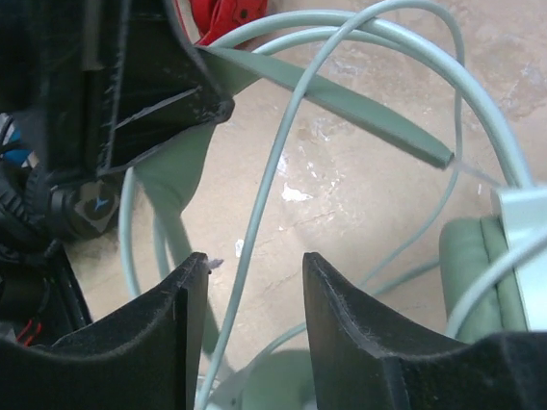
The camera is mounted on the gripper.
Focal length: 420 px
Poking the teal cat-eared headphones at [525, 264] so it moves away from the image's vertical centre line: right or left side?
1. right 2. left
2
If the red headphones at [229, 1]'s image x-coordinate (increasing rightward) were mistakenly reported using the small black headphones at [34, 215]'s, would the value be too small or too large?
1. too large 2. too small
2
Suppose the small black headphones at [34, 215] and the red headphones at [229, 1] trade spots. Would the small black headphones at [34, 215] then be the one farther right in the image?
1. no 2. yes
2
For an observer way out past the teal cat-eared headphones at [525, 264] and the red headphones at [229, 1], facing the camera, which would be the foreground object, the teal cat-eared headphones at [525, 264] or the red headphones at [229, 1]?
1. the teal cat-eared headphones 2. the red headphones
2
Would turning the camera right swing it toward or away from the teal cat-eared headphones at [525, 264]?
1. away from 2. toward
2
